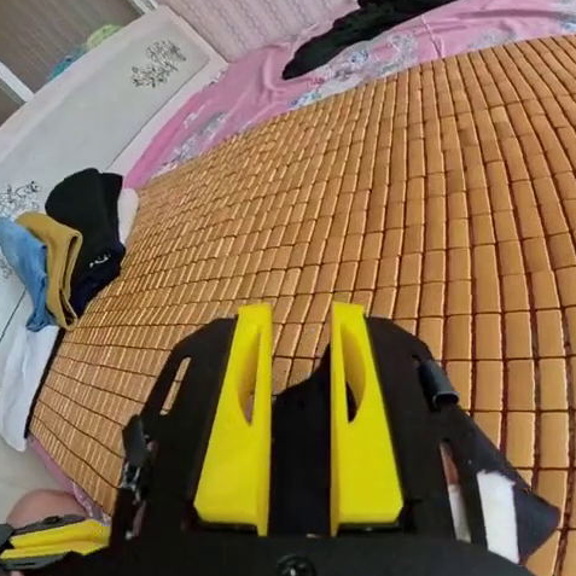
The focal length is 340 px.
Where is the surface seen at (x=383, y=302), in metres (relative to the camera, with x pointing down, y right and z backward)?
(0.014, 0.095, -0.327)

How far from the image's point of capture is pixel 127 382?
49.1 cm

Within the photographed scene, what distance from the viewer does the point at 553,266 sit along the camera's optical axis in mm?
242

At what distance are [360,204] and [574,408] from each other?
13.37 inches

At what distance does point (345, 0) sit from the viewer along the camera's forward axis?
1.29m

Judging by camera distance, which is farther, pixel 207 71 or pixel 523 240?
pixel 207 71

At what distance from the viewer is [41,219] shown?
73.7cm

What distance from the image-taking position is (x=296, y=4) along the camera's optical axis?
1.39m

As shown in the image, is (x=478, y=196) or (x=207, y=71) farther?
(x=207, y=71)

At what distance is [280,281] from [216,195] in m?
0.35

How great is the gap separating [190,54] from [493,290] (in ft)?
6.41

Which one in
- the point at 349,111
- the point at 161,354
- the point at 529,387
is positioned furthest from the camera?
the point at 349,111

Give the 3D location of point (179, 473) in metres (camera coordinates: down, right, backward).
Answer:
(0.039, -0.023, -0.062)

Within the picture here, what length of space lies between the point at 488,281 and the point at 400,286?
0.09 meters

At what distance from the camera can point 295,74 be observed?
0.93 m

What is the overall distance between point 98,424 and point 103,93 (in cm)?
140.0

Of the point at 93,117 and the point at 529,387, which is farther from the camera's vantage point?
the point at 93,117

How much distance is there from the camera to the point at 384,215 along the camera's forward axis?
0.40m

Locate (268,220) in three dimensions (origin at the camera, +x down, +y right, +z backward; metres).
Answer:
(-0.106, -0.031, -0.526)

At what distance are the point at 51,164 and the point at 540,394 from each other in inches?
58.88

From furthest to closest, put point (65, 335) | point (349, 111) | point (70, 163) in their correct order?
point (70, 163) > point (65, 335) > point (349, 111)

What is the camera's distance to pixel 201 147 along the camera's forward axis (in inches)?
39.62

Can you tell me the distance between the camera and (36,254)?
2.272 feet
